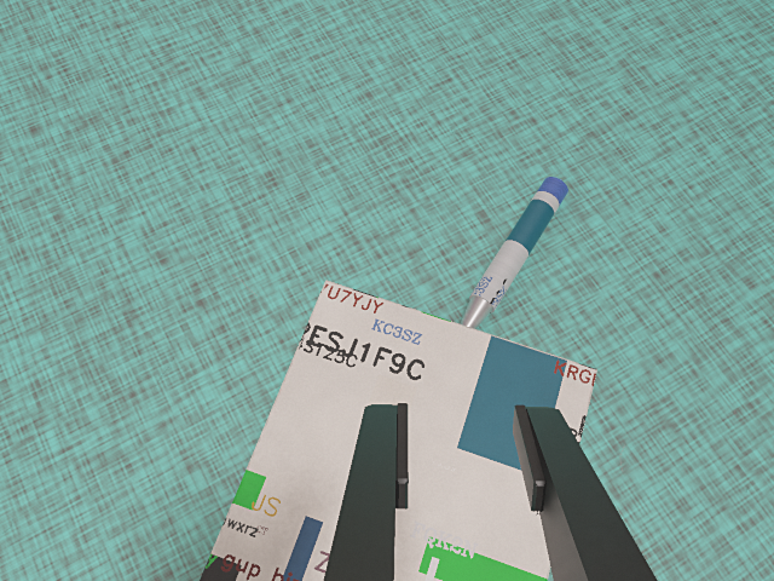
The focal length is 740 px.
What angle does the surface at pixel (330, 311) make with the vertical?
90 deg
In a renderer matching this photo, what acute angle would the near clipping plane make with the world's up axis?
66 deg
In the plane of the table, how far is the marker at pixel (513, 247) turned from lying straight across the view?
58 deg
